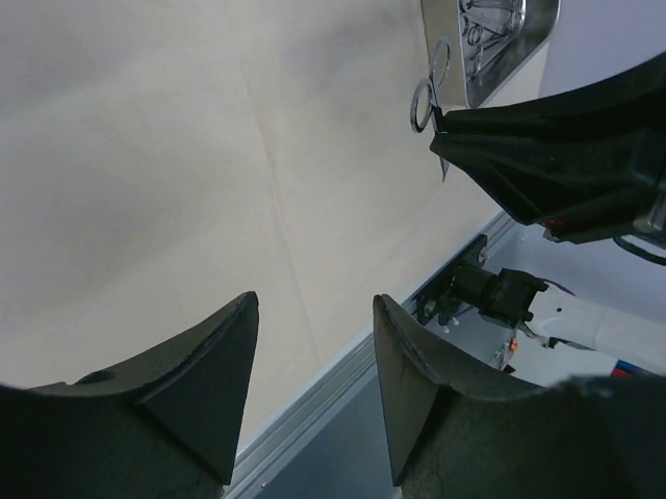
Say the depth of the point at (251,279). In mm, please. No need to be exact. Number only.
368
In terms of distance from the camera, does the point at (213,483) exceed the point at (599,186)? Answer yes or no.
no
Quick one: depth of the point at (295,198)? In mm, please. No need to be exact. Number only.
372
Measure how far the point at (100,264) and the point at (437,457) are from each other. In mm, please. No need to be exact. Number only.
270
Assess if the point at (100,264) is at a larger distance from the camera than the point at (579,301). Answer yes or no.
no
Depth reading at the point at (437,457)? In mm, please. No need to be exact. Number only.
62
